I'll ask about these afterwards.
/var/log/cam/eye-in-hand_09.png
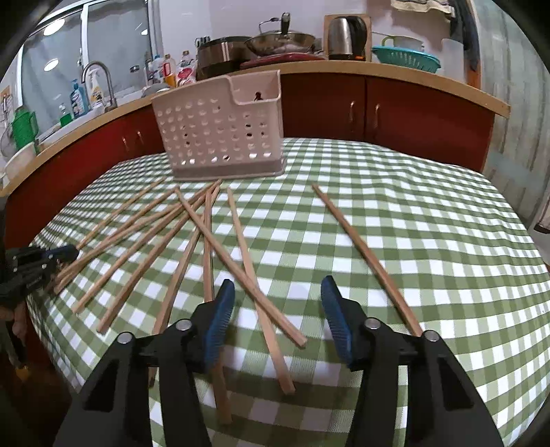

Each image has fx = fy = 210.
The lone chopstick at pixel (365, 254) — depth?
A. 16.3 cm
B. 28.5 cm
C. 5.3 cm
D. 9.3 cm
A. 16.3 cm
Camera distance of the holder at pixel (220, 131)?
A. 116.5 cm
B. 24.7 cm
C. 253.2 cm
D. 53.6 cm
B. 24.7 cm
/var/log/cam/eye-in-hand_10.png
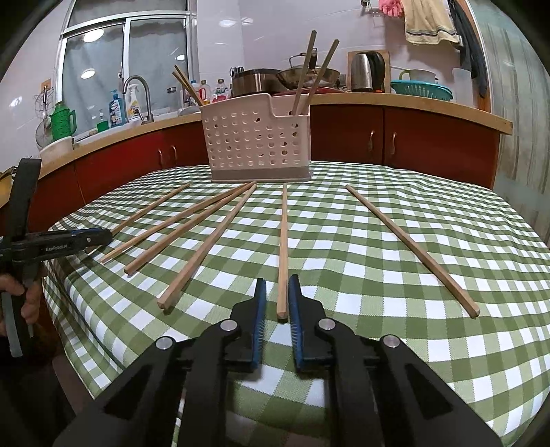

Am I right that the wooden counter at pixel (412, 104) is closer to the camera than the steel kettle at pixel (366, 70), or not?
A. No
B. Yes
B. Yes
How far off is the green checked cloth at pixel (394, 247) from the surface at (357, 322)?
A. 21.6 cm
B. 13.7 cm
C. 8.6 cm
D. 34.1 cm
C. 8.6 cm
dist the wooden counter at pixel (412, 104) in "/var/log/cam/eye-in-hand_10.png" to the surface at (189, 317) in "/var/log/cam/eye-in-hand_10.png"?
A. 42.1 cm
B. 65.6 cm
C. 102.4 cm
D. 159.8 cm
B. 65.6 cm
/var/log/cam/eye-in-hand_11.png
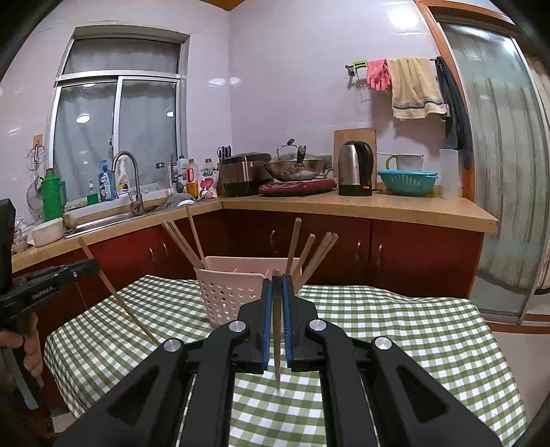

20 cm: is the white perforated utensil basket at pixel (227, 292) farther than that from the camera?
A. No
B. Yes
B. Yes
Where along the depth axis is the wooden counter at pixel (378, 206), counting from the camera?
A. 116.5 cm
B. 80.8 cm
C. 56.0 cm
C. 56.0 cm
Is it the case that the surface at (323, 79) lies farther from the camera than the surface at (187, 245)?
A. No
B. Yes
B. Yes
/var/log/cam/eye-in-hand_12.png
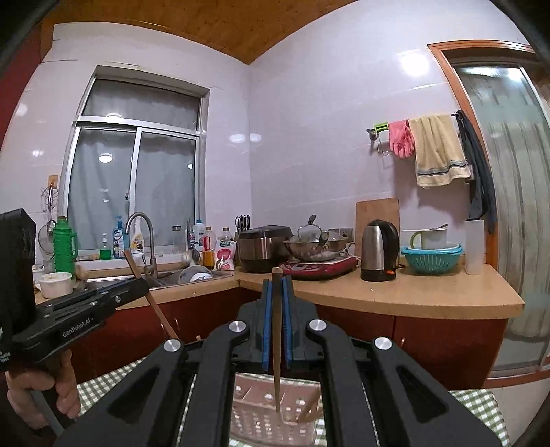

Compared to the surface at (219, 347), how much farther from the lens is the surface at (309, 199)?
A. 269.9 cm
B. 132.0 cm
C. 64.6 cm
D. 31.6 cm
B. 132.0 cm
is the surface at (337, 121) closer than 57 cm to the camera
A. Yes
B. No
B. No
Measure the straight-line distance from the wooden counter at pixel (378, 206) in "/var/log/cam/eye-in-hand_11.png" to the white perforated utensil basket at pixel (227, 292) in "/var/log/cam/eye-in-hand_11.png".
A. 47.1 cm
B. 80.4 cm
A. 47.1 cm
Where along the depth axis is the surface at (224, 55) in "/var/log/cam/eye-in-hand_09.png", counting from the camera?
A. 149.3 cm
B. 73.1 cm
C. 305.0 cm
B. 73.1 cm
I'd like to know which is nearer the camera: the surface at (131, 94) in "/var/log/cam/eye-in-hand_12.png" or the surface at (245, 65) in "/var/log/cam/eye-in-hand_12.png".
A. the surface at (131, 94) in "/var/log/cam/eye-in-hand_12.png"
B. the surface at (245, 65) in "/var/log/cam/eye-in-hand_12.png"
A. the surface at (131, 94) in "/var/log/cam/eye-in-hand_12.png"
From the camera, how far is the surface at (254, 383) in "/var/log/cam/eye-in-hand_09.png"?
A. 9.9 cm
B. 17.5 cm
A. 9.9 cm
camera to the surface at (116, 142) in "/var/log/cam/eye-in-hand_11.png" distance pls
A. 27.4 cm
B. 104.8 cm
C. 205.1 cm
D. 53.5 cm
B. 104.8 cm
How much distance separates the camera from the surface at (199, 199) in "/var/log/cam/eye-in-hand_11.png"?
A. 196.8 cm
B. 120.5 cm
B. 120.5 cm
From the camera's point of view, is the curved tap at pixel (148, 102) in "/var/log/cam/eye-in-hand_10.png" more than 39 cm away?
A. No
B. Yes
B. Yes
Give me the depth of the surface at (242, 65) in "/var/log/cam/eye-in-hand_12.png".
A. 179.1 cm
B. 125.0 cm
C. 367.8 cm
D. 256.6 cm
A. 179.1 cm
